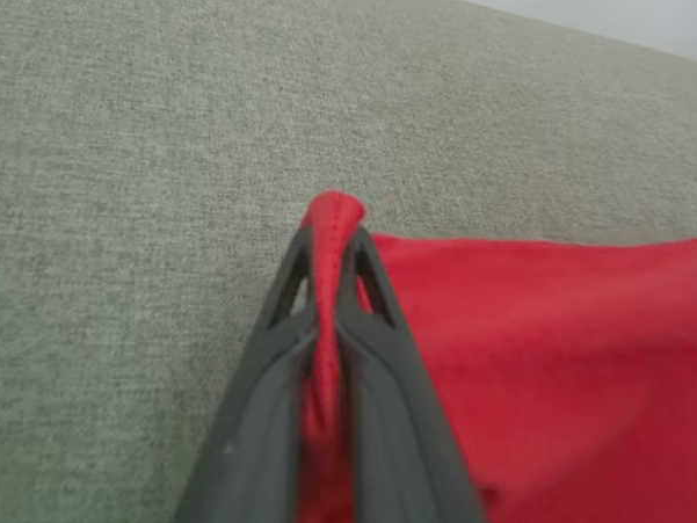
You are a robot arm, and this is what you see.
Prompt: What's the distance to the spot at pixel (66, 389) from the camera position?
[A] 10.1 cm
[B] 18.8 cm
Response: A

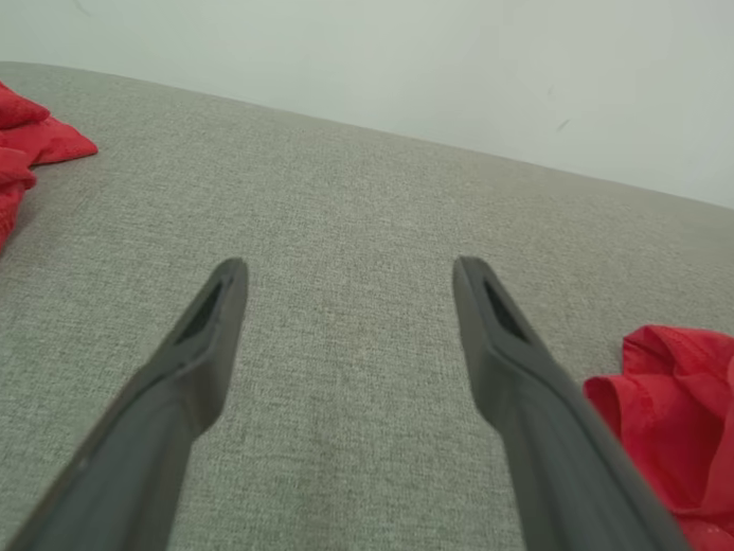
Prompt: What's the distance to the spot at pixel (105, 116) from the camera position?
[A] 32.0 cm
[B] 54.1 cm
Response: A

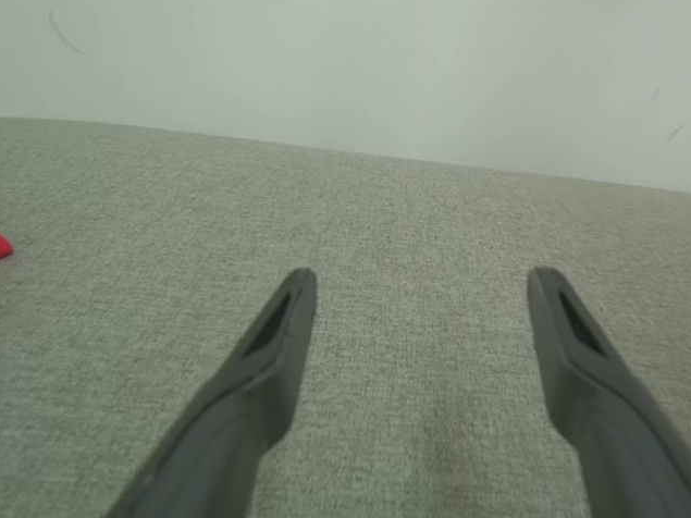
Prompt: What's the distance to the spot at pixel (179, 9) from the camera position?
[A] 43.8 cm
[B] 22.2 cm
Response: A

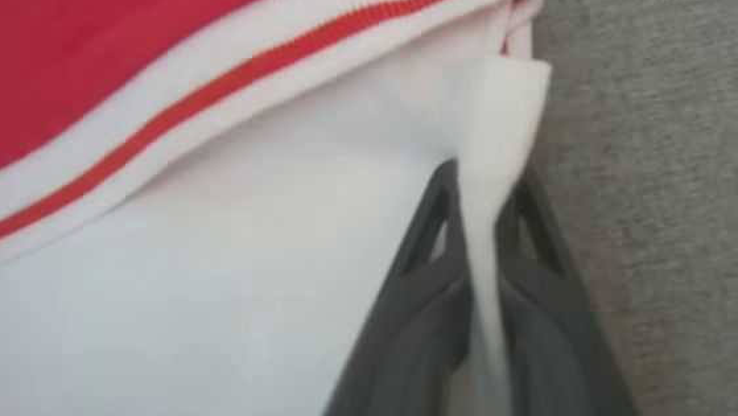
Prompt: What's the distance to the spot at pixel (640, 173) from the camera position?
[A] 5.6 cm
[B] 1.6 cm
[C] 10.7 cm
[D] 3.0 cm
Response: C

